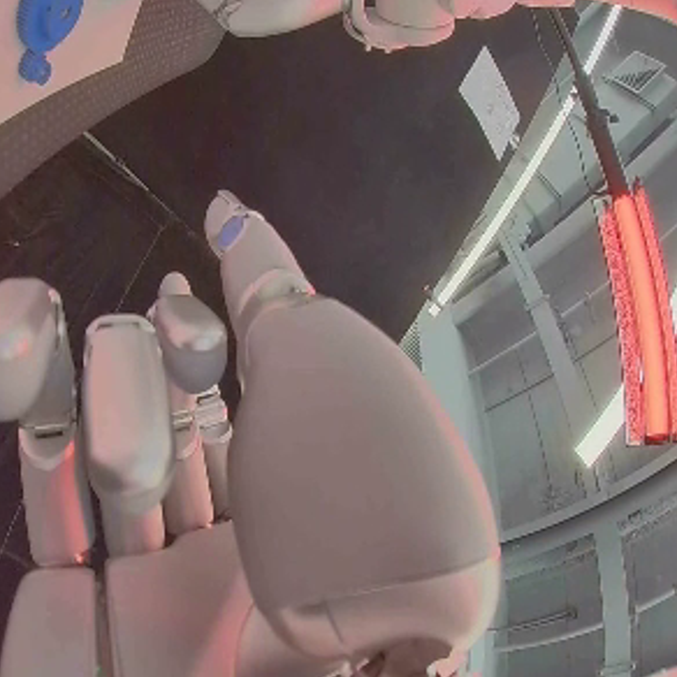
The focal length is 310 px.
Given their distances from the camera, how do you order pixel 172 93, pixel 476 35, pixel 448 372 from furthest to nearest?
1. pixel 448 372
2. pixel 476 35
3. pixel 172 93

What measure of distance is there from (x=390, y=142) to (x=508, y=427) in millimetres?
2414

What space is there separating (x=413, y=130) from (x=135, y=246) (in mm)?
976

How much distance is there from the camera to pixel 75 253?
592 mm

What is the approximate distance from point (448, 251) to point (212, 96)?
0.990 meters

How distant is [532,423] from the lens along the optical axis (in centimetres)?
252.7

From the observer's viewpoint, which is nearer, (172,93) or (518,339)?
(172,93)

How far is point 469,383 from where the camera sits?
278.7cm

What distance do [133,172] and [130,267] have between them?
290 mm

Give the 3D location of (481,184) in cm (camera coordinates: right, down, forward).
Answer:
(60.2, -49.2, 118.0)

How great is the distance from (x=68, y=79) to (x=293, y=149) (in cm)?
81.4

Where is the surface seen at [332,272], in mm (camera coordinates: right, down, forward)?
(-18, -192, 1128)

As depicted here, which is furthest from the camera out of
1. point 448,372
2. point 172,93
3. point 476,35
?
point 448,372

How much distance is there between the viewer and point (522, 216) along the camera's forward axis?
343.4 cm

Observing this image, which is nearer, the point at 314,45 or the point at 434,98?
the point at 314,45

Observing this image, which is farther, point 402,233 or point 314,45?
point 402,233

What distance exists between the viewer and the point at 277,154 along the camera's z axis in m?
0.921

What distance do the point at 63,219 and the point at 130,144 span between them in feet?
0.985

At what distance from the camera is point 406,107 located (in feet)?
3.241

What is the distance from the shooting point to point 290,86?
0.852m

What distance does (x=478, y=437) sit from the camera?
2.577 metres

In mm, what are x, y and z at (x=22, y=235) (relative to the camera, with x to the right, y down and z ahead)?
(-755, -208, 477)

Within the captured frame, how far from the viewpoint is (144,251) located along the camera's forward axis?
75.8cm
